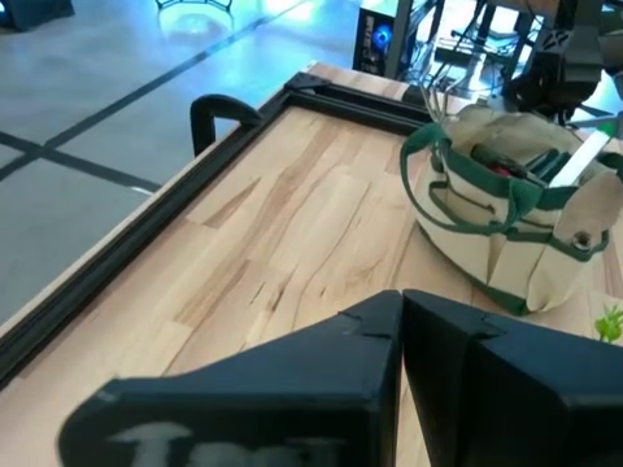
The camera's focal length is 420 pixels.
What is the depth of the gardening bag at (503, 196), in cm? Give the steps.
Actual span ≈ 16.3 cm
Edge pixels: (467, 274), (541, 119)
Span in the image = √((541 - 467)² + (274 - 119)²) = 172 px
Distance from the camera = focal length × actual span / span in the image = 420 × 16.3 / 172 = 39.8 cm
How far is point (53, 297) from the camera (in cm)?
34.4
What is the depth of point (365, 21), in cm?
231.4
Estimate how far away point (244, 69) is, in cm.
270.7
